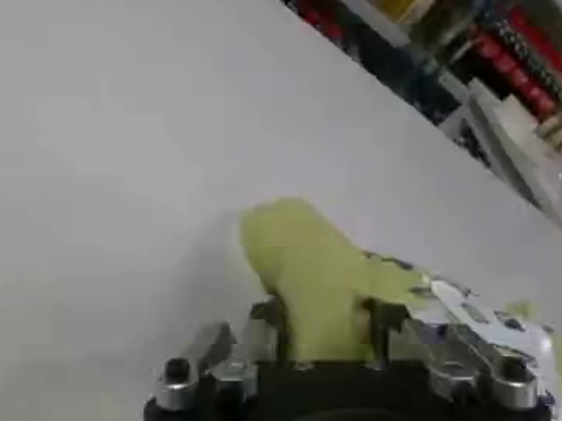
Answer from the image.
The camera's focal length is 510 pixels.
Does the point at (179, 284) appear deeper in the image than the point at (473, 20)?
A: Yes
B: No
B
Estimate depth: the point at (96, 173).
A: 45.0 cm
B: 92.9 cm
C: 191.9 cm
D: 21.8 cm
D
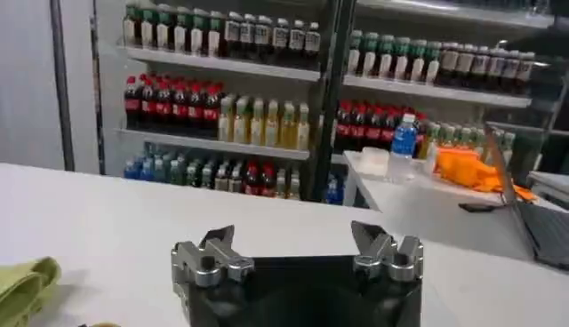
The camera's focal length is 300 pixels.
Does the point at (536, 34) appear deeper in the image than the point at (22, 80)?
A: Yes
B: No
B
Estimate depth: the point at (494, 61).
A: 560.3 cm
B: 132.0 cm
C: 271.9 cm
B
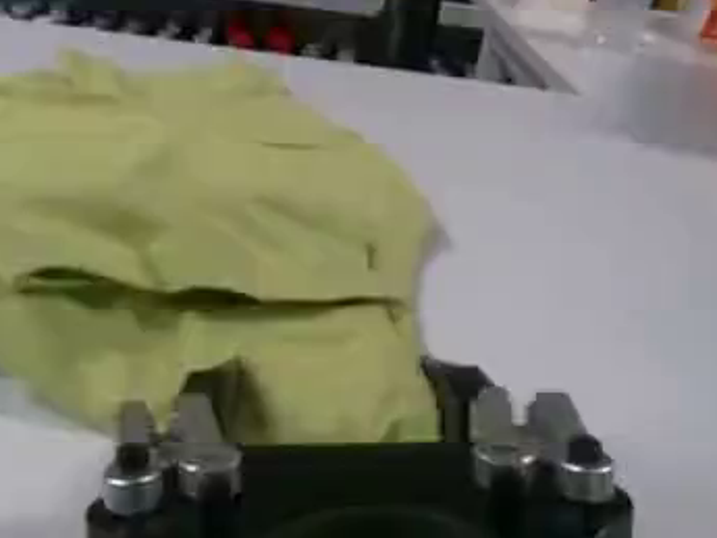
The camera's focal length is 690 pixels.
Does the point at (150, 61) appear deeper in the image than the point at (38, 119)?
A: No
B: Yes
B
Estimate depth: the point at (312, 416).
A: 10.9 cm
B: 22.7 cm
C: 5.2 cm
B
